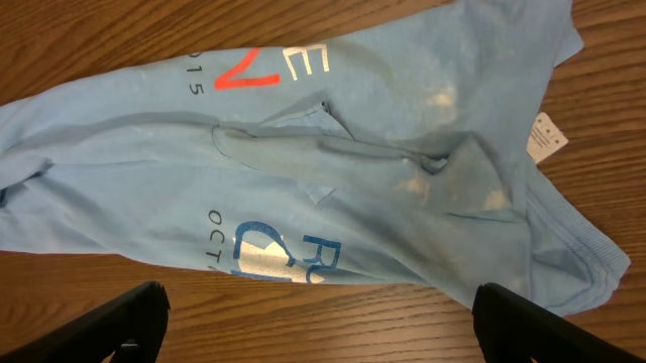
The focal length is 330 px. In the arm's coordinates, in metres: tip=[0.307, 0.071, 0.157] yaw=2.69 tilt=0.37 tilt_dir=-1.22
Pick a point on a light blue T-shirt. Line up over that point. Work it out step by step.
Light blue T-shirt: at (319, 162)
Spot straight below the gripper: (377, 191)
Error right in the image ≈ -0.041 m
Error up in the image ≈ 0.021 m
Image right, in the arm's axes = (cos(yaw), sin(yaw)) = (cos(2.69), sin(2.69)) = (-0.900, 0.436)
Image up, in the arm's axes = (-sin(yaw), cos(yaw)) = (-0.436, -0.900)
Move = error right × image right + error up × image up = -0.041 × (-0.900, 0.436) + 0.021 × (-0.436, -0.900) = (0.028, -0.037) m
New position = tip + move = (0.307, 0.071) + (0.028, -0.037) = (0.335, 0.034) m
Length of the move = √(0.028² + (-0.037)²) = 0.046 m
Lined up already (within 0.02 m)? 0.046 ≥ 0.02, so no
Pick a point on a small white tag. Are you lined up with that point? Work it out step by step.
Small white tag: at (548, 140)
Spot straight below the gripper: (377, 191)
Error right in the image ≈ 0.111 m
Error up in the image ≈ 0.039 m
Image right, in the arm's axes = (cos(yaw), sin(yaw)) = (cos(2.69), sin(2.69)) = (-0.900, 0.436)
Image up, in the arm's axes = (-sin(yaw), cos(yaw)) = (-0.436, -0.900)
Move = error right × image right + error up × image up = 0.111 × (-0.900, 0.436) + 0.039 × (-0.436, -0.900) = (-0.117, 0.013) m
New position = tip + move = (0.307, 0.071) + (-0.117, 0.013) = (0.190, 0.084) m
Length of the move = √((-0.117)² + 0.013²) = 0.118 m
Lined up (within 0.02 m)? 0.118 ≥ 0.02, so no
